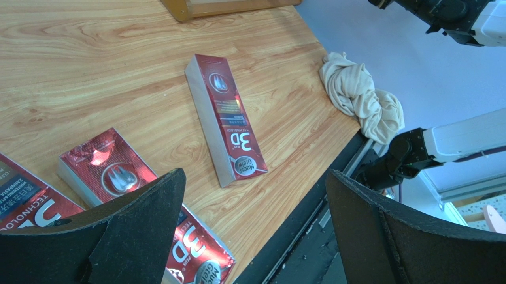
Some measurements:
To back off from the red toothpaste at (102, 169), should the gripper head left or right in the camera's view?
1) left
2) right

2

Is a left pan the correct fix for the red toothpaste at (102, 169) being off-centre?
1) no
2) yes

2

